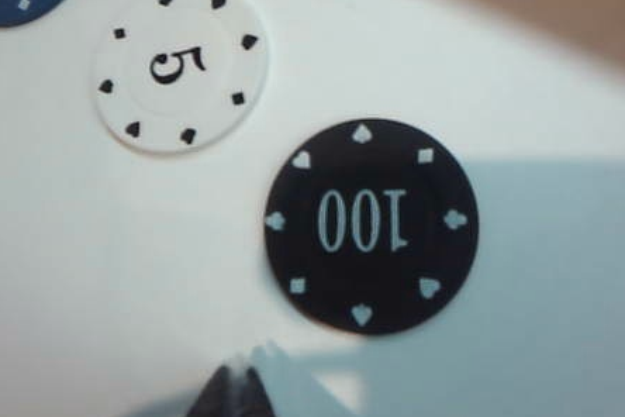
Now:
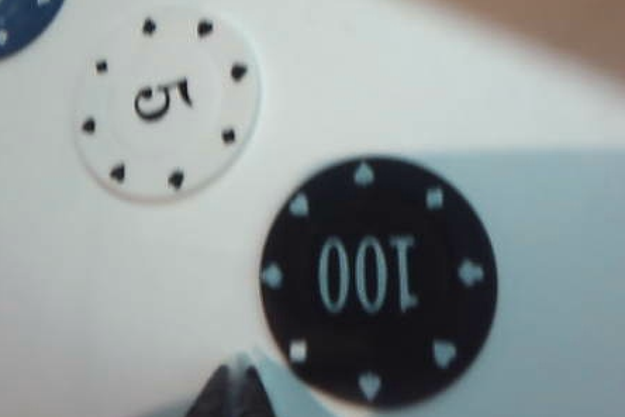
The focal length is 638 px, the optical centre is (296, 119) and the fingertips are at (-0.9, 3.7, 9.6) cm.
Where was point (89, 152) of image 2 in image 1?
[106, 110]
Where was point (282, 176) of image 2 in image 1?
[286, 136]
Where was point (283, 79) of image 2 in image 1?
[291, 50]
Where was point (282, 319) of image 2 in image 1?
[283, 258]
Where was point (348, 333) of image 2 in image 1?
[343, 270]
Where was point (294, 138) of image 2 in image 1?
[299, 101]
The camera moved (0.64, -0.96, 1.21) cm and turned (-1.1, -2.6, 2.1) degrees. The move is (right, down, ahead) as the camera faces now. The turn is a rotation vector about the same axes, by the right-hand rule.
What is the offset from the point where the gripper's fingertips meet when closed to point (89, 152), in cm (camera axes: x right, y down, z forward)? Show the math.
Match in image 1: (106, 110)
Lens distortion: small
Without the rotation = (106, 110) rotated by (1.1, 2.6, -2.1) degrees = (137, 104)
Parallax in x = 137 - 89 = 48 px
Pixels from centre = 137 - 296 = -159 px
Depth = (focal length * move right - pixels from centre * move ahead) / parallax = (638 * 0.64 - (-159) * 1.21) / 48 = (408.32 - (-192.39)) / 48 = 600.71 / 48 = 12.5 cm
Right of the camera = (x - centre x) * depth / focal length = (89 - 296) * 12.5 / 638 = -4.1 cm
Down from the camera = (y - centre y) * depth / focal length = (152 - 119) * 12.5 / 638 = 0.6 cm
From the fingertips = (right, down, depth) - fingertips = (-4.1, 0.6, 12.5) - (-0.9, 3.7, 9.6) = (-3.2, -3.1, 2.9) cm
Is that point where the fingertips would close? no
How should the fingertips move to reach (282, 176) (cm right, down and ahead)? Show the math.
Match in image 1: (286, 136)
Lens distortion: small
Without the rotation = (286, 136) rotated by (1.1, 2.6, -2.1) degrees = (315, 124)
Parallax in y = 124 - 176 = -52 px
Pixels from centre = 124 - 119 = 5 px
Depth = (focal length * move down - pixels from centre * move ahead) / parallax = (638 * (-0.96) - 5 * 1.21) / (-52) = (-612.48 - 6.05) / (-52) = -618.53 / (-52) = 11.9 cm
Right of the camera = (x - centre x) * depth / focal length = (282 - 296) * 11.9 / 638 = -0.3 cm
Down from the camera = (y - centre y) * depth / focal length = (176 - 119) * 11.9 / 638 = 1.1 cm
From the fingertips = (right, down, depth) - fingertips = (-0.3, 1.1, 11.9) - (-0.9, 3.7, 9.6) = (0.6, -2.6, 2.3) cm
Is that point where the fingertips would close? no
